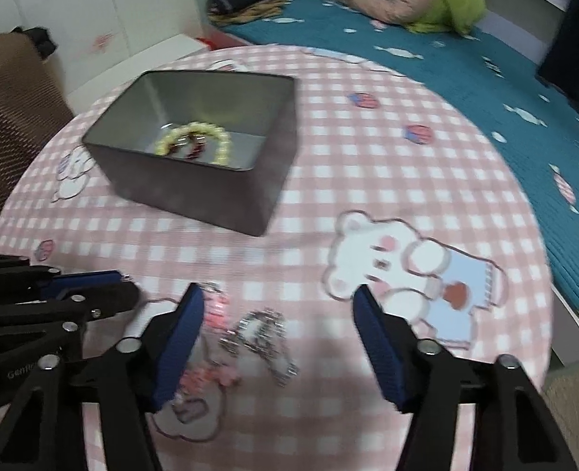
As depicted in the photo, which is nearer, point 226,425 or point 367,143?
point 226,425

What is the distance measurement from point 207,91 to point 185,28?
1303 mm

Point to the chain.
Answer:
(260,335)

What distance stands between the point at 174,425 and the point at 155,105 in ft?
0.86

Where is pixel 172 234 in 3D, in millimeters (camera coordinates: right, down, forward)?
(-86, 0, 205)

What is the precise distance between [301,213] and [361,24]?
1180mm

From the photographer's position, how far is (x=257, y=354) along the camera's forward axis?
16.4 centimetres

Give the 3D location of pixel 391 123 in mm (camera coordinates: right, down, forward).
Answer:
(98, -104, 253)

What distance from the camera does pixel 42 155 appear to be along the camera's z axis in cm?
26.7

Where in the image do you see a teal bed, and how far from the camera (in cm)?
[468, 62], 82.9 cm

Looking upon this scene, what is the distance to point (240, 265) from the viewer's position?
0.631 feet

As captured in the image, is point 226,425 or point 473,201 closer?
point 226,425

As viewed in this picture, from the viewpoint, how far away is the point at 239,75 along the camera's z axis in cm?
19.3

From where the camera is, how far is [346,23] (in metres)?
0.97

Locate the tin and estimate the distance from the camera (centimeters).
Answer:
(201, 176), 15.6 centimeters

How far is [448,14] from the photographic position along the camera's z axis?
33.02 inches

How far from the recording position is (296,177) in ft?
0.74

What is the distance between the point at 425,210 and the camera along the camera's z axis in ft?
0.67

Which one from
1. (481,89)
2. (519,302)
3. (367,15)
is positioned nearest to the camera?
(519,302)

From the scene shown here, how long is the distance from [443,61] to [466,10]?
0.38 m
